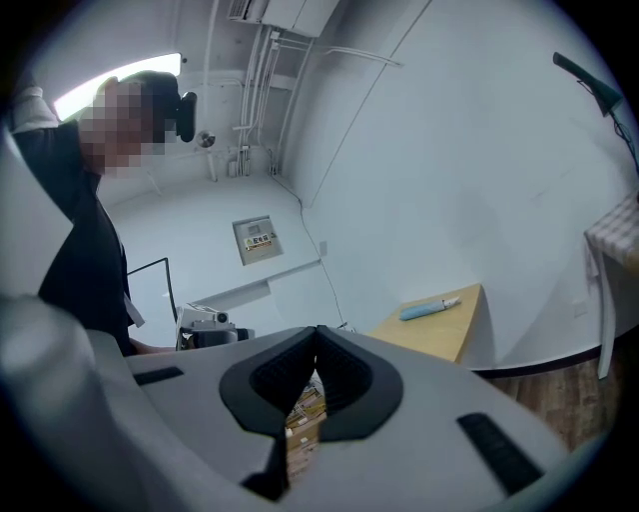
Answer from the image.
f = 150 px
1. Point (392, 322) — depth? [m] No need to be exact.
0.9
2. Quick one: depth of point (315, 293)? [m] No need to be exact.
1.6
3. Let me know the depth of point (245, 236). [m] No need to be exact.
1.6
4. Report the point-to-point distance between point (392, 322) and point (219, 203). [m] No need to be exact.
2.1
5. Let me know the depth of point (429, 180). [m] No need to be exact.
0.7
